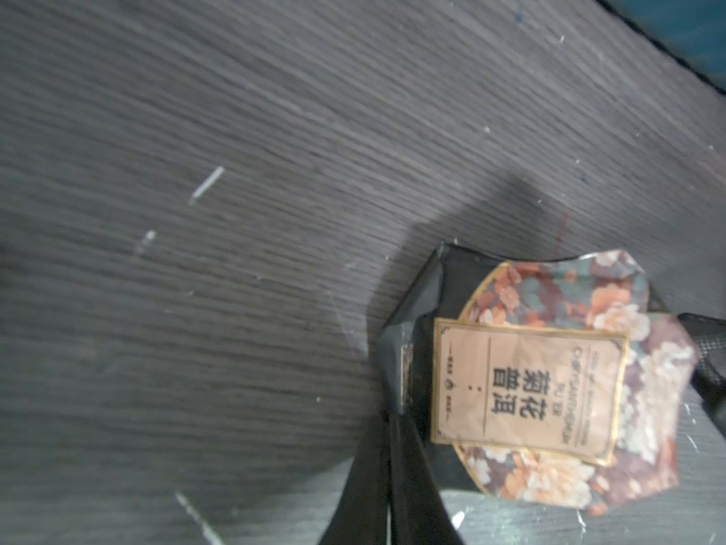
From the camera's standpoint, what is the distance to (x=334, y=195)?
8.0cm

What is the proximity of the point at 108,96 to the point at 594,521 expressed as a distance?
9.44 inches

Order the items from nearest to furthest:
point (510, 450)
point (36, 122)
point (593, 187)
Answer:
1. point (36, 122)
2. point (510, 450)
3. point (593, 187)

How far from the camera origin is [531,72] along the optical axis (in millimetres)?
91

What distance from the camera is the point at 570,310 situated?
0.074m

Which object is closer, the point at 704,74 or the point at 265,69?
the point at 265,69

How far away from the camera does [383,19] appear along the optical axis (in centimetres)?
7.5

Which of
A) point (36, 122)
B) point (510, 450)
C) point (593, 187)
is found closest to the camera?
point (36, 122)

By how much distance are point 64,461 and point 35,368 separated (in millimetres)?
21

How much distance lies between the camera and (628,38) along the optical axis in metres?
0.101

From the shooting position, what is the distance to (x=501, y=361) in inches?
3.14

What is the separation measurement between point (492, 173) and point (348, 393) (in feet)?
0.253

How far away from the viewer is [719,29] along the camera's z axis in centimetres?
8.9

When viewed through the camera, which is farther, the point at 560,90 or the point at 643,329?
the point at 560,90

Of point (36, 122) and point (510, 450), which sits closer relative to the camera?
point (36, 122)

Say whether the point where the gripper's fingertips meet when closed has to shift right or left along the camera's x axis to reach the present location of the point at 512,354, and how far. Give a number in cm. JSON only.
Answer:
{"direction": "right", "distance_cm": 3.3}

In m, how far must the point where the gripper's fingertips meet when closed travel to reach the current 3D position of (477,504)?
0.058

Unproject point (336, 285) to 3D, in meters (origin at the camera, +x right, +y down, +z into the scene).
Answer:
(-0.007, 0.003, 0.085)

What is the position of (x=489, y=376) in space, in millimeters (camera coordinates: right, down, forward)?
(34, 26, 81)

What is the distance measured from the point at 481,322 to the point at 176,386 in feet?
0.256

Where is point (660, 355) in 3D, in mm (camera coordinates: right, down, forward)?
(72, 19, 69)

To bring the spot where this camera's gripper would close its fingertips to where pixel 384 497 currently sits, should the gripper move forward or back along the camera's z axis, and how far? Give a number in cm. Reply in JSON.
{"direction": "back", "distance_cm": 3.0}

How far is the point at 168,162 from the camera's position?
6.8cm

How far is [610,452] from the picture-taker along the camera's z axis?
73 mm

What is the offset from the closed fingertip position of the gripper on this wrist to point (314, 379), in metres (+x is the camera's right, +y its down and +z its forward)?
(-0.019, -0.020, -0.009)

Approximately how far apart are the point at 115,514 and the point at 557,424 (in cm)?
11.1
